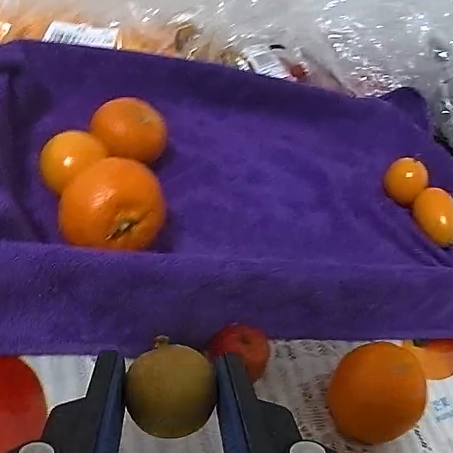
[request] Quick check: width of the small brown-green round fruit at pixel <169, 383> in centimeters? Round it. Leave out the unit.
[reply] 2
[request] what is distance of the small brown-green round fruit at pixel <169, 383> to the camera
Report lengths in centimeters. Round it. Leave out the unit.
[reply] 11
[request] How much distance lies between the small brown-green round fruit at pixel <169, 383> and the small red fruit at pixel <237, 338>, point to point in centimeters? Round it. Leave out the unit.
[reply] 6
